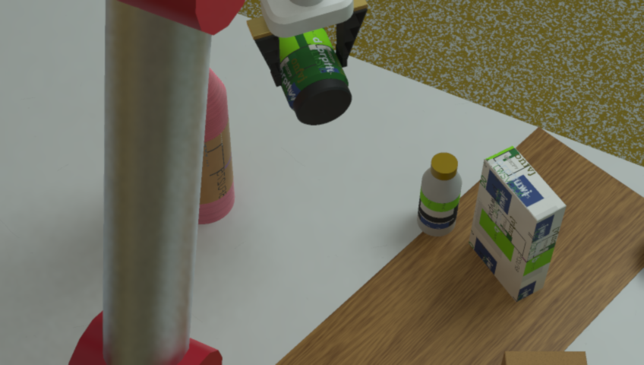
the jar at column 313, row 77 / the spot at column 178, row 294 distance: 0.31 metres
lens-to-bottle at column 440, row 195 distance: 1.37 metres
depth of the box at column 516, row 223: 1.30 metres
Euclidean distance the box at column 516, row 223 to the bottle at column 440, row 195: 0.11 metres
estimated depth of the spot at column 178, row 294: 1.06 metres
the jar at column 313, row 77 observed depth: 1.26 metres
